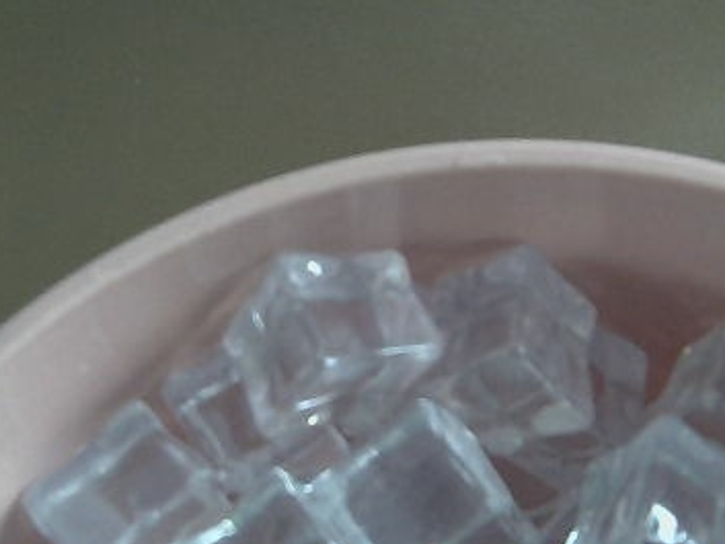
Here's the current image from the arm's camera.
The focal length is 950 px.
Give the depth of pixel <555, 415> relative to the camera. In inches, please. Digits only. 6.0
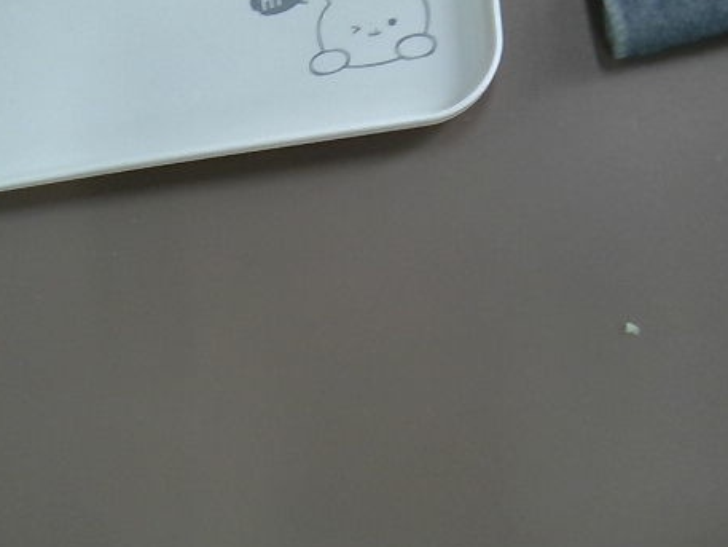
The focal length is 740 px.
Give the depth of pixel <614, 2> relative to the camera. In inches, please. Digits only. 12.5
